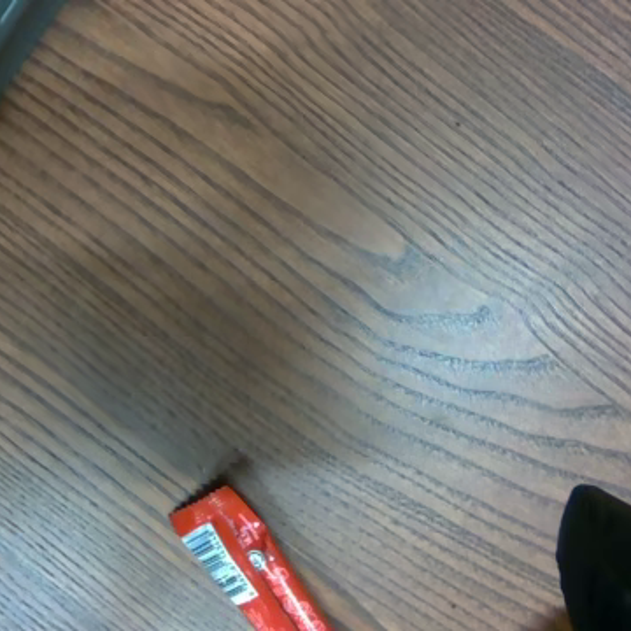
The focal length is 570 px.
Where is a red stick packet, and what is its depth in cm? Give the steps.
Pixel: (221, 528)
Opposite edges: (224, 592), (277, 549)
Size in the image = sqrt((277 - 224)^2 + (592 - 549)^2) = 68 px
Actual size: about 2.6 cm
Distance from the camera = focal length * actual size / size in the image = 570 * 2.6 / 68 = 21.8 cm
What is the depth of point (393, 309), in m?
0.219
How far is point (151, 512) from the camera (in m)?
0.229
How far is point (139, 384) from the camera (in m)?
0.225
